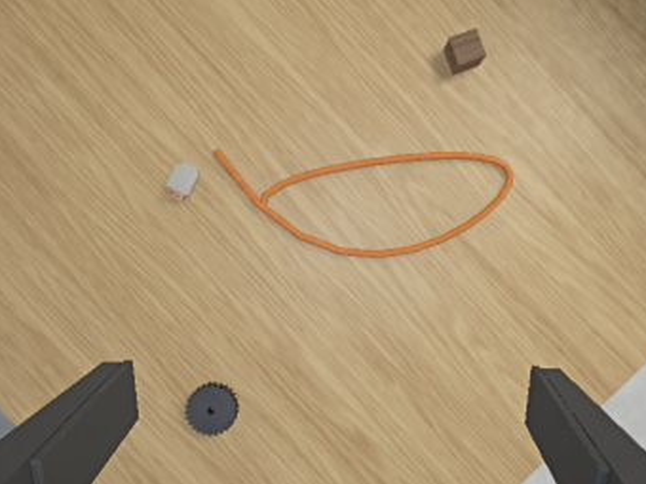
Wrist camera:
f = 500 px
[request] How far off is the block located at (464, 52) from whoever took this picture, in centimetres? Tell me briefly.
[reply] 39.1 centimeters or so.
[request] How far off is the plug located at (183, 181) from whoever took this picture, in centimetres? Tell me briefly.
[reply] 41.2 centimeters or so.
[request] How far off is the spot at pixel (399, 412) from whoever took this picture, in centimetres? Tell me briefly.
[reply] 41.0 centimeters or so.
[request] How far off is the spot at pixel (141, 198) from whoever took this picture, in centimetres? Tell me briefly.
[reply] 42.3 centimeters or so.
[request] How far off is the gear located at (208, 416) from whoever took this picture, in centimetres? Tell me briefly.
[reply] 40.6 centimeters or so.
